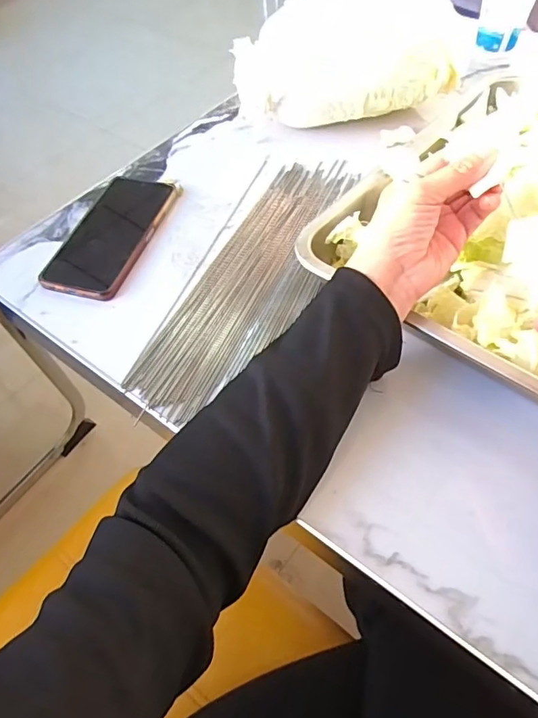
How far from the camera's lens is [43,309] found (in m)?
0.46

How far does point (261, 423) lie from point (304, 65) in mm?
439

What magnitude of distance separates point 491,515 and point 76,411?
1.04 meters

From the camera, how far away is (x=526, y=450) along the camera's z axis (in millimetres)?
350

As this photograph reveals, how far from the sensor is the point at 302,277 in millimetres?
462

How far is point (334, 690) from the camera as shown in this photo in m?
0.45

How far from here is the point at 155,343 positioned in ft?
1.37

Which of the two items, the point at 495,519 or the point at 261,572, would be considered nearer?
the point at 495,519

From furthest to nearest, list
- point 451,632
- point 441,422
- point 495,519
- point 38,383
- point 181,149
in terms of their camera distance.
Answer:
1. point 38,383
2. point 181,149
3. point 441,422
4. point 495,519
5. point 451,632

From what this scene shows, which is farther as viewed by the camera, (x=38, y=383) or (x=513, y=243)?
(x=38, y=383)

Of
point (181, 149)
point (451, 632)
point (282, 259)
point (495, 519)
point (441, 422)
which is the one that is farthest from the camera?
point (181, 149)

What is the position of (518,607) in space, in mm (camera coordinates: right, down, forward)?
(147, 147, 295)

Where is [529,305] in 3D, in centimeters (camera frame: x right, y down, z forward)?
(19.1, -3.9, 36.8)

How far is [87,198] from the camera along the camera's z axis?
1.805 ft

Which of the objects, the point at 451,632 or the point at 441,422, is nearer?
the point at 451,632

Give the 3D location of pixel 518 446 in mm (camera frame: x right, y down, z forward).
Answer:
(176, 62, 353)

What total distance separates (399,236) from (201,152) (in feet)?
1.17

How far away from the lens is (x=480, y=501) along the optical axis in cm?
33.3

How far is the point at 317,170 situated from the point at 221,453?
0.39 metres

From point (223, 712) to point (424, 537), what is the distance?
0.30 metres

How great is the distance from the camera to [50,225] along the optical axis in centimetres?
52.8

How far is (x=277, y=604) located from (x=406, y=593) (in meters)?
0.38

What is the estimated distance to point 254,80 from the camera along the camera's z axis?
1.876ft
